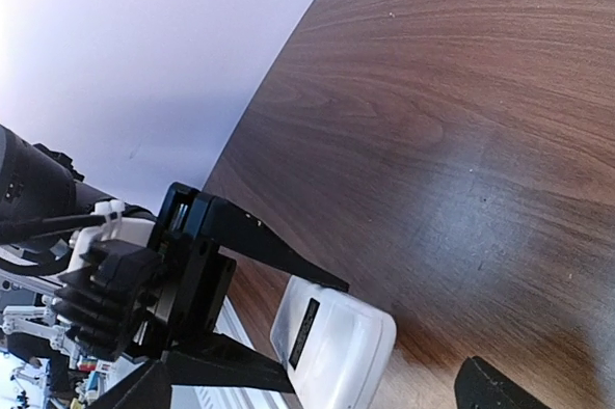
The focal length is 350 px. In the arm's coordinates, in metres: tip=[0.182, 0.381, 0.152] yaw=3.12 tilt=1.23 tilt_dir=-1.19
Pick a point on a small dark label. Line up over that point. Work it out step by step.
Small dark label: pixel (314, 304)
Spot straight below the gripper: (375, 387)
Gap right in the picture: about -0.042 m
Gap up in the picture: about 0.045 m
Picture right, in the arm's axes = (cos(yaw), sin(yaw)) = (cos(3.12), sin(3.12)) = (-1.000, 0.022)
Picture up, in the arm's axes = (-sin(yaw), cos(yaw)) = (-0.022, -1.000)
Move = gap right * picture right + gap up * picture up = -0.042 * (-1.000, 0.022) + 0.045 * (-0.022, -1.000) = (0.041, -0.046) m
New position = tip + move = (0.182, 0.381) + (0.041, -0.046) = (0.223, 0.335) m
Distance to move = sqrt(0.041^2 + (-0.046)^2) = 0.062 m
Lined up before the move (within 0.02 m)? 0.062 >= 0.02, so no
